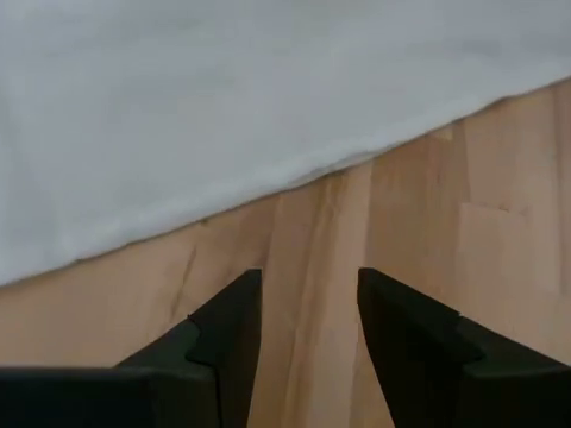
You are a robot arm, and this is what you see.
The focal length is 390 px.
<question>Tell me the end-effector-frame translation to the napkin at (190, 108).</question>
<answer>2.1 in left; 1.6 in up; 3.9 in forward</answer>
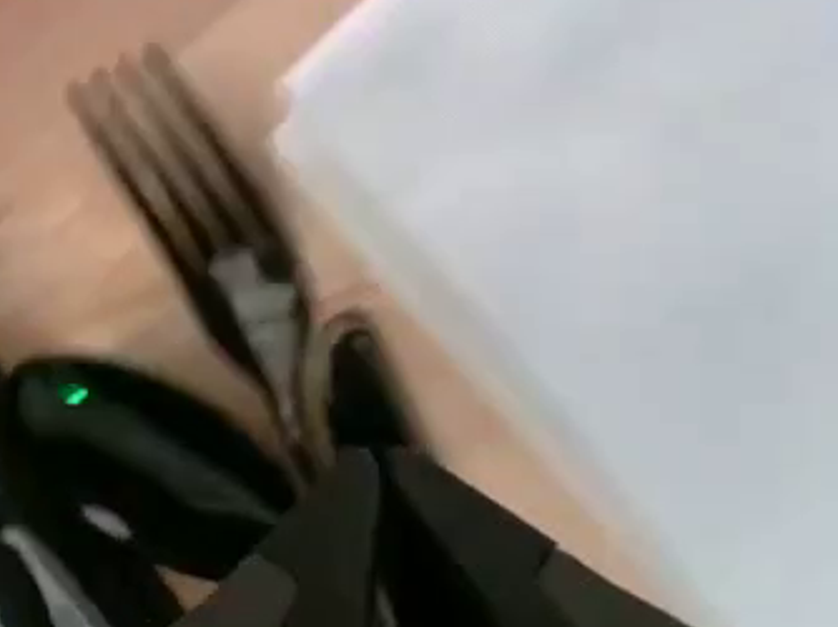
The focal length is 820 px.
<question>Tell me the end-effector-frame translation to the fork at (212, 234).</question>
<answer>1.0 in left; 1.0 in up; 1.7 in forward</answer>
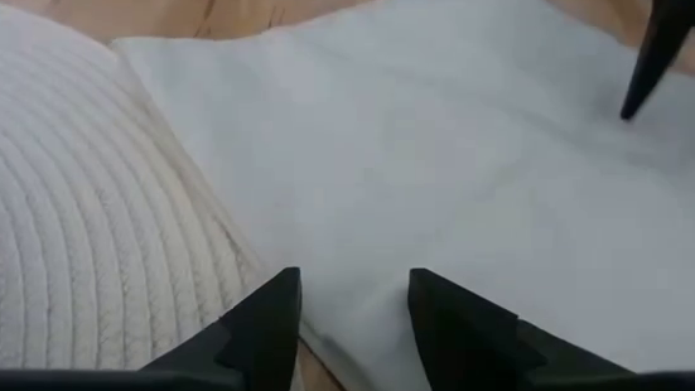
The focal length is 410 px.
<question>Tell me the end-effector-frame translation to the placemat at (24, 213).</question>
<answer>3.6 in left; 0.7 in up; 0.3 in forward</answer>
